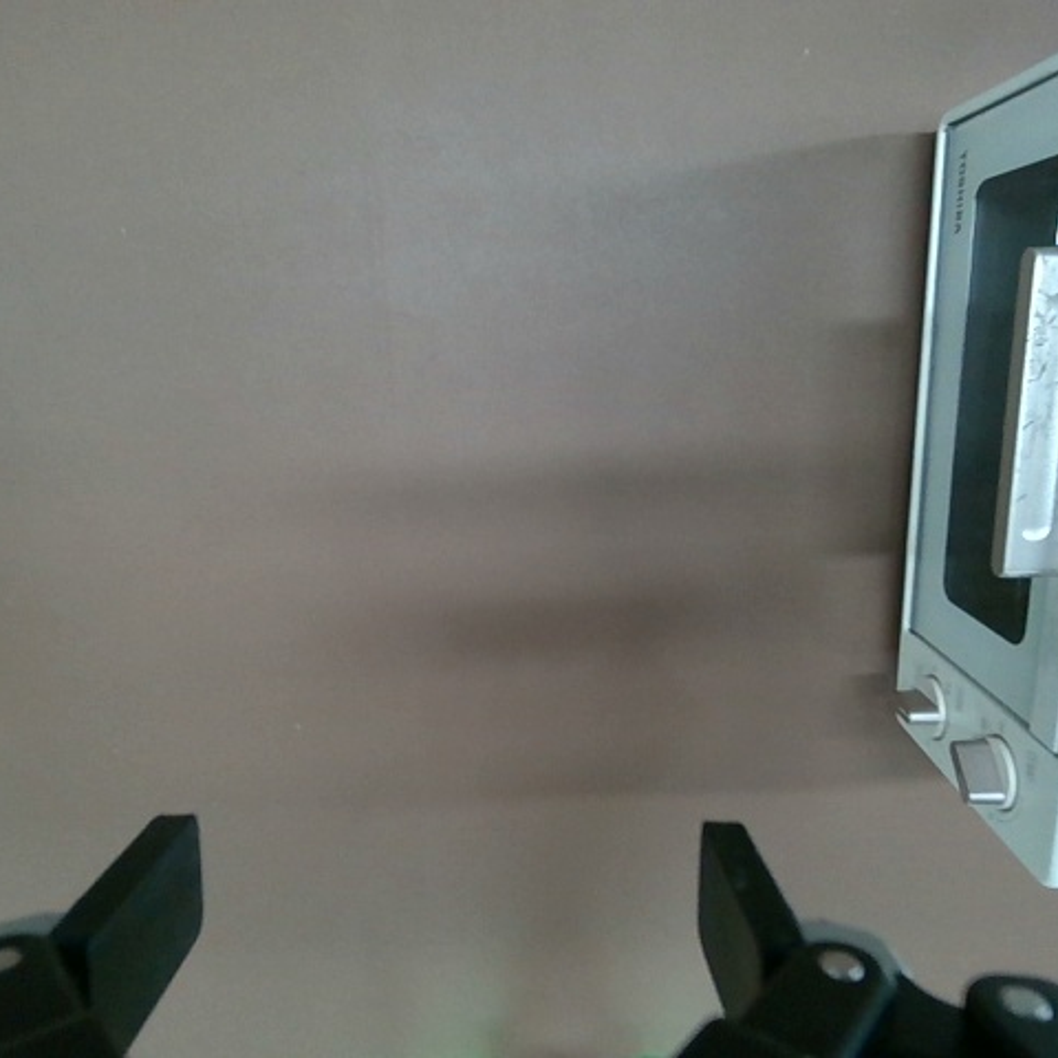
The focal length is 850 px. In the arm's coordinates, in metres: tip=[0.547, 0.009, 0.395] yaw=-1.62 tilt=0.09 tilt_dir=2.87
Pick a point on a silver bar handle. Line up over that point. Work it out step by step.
Silver bar handle: pixel (1048, 413)
Spot straight below the gripper: (519, 478)
Error right in the image ~ 0.223 m
Error up in the image ~ 0.054 m
Image right, in the arm's axes = (cos(yaw), sin(yaw)) = (cos(-1.62), sin(-1.62)) = (-0.049, -0.999)
Image up, in the arm's axes = (-sin(yaw), cos(yaw)) = (0.999, -0.049)
Move = error right * image right + error up * image up = 0.223 * (-0.049, -0.999) + 0.054 * (0.999, -0.049) = (0.043, -0.225) m
Goal = tip + move = (0.547, 0.009) + (0.043, -0.225) = (0.590, -0.216) m
Distance to move = sqrt(0.043**2 + (-0.225)**2) = 0.229 m
Already lined up (within 0.02 m)? 0.229 >= 0.02, so no
